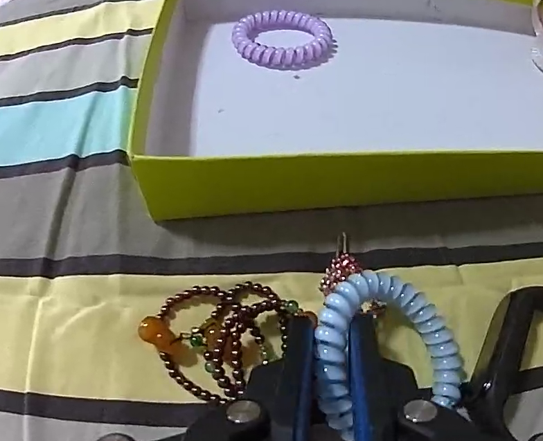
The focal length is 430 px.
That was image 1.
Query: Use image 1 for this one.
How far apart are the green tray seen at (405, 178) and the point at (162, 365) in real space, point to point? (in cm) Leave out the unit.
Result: 10.4
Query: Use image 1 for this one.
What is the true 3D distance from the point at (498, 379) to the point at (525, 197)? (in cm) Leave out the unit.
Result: 9.3
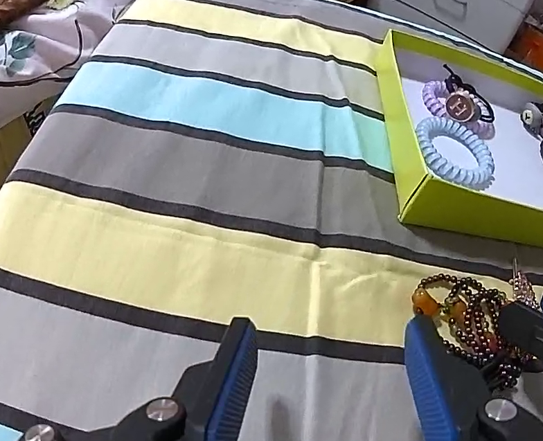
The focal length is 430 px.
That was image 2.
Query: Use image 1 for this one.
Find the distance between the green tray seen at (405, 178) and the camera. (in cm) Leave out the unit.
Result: 14.5
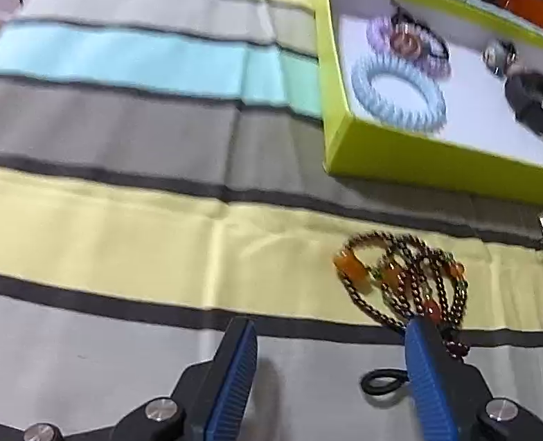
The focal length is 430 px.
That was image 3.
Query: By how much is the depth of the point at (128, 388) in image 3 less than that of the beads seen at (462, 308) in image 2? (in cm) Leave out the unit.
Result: 5.5
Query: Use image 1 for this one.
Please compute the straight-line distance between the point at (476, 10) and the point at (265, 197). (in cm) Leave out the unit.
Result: 20.7
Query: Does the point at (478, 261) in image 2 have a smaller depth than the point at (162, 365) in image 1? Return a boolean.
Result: False
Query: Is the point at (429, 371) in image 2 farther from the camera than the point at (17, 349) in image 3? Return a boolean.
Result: False
